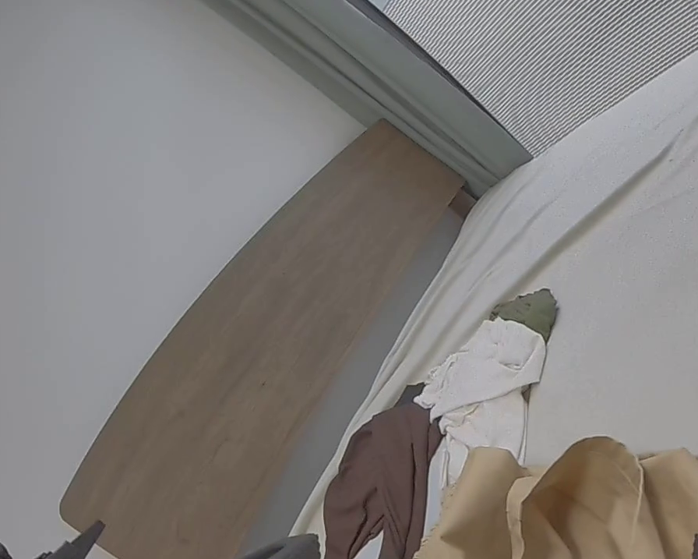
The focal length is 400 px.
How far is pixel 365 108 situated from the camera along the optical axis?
1465 millimetres

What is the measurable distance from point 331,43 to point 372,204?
0.571 meters

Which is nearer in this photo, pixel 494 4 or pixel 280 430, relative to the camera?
pixel 280 430

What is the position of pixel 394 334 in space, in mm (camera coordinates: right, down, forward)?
(126, 157, 1164)

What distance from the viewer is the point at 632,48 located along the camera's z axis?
897 mm

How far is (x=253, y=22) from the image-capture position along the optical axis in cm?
145.0

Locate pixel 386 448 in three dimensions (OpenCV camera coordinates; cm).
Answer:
(4.4, 24.7, 57.0)

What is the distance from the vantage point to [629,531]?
17.3 centimetres

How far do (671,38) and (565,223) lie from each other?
77.4cm

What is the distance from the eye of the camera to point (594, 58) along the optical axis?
0.991 m

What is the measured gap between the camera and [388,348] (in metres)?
1.138

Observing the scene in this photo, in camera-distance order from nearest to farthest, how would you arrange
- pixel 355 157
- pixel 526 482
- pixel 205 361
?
pixel 526 482 → pixel 205 361 → pixel 355 157

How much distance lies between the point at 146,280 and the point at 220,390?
14.09 inches

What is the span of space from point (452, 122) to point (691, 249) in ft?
3.551

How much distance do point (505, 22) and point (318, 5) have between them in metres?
0.595

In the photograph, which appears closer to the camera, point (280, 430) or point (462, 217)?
point (280, 430)

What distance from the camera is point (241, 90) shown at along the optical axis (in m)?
1.415

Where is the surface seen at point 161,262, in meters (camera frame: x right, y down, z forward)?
(-0.503, -0.053, 1.112)

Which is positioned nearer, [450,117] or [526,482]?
[526,482]

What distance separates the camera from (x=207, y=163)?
1271mm

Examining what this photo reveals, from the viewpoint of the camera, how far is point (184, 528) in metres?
0.818

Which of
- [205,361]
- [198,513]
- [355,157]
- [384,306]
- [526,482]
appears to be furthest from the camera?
[355,157]

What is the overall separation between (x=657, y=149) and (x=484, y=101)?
35.17 inches
